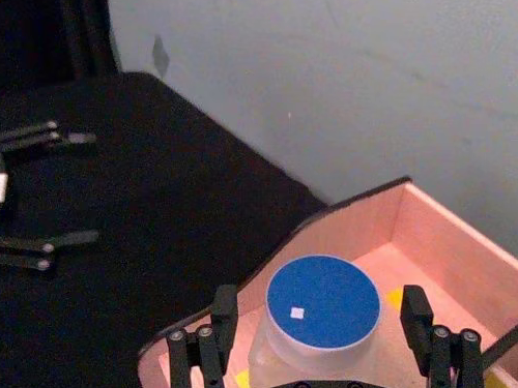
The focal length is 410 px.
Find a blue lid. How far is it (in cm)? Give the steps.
Position in the image: (322, 300)
Endpoints: (323, 256), (323, 348)
Size in the image = 348 - 256 = 92 px
Real size ≈ 3.2 cm
Distance from the camera = focal length * real size / size in the image = 410 * 3.2 / 92 = 14.3 cm
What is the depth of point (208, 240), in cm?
41.0
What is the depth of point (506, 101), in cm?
27.3
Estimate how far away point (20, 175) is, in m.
0.480
